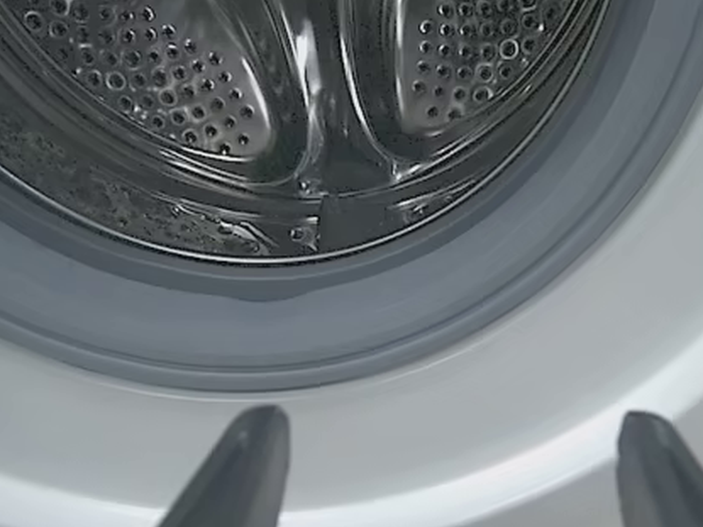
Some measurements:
Q1. Which has the larger depth value, the perforated steel drum near (212, 9) or point (661, 2)?
A1. the perforated steel drum near (212, 9)

Q2. Quick one: depth of point (205, 355)?
A2. approx. 0.339m

Q3. Point (561, 190) and the perforated steel drum near (212, 9): distance?
A3. approx. 0.415m

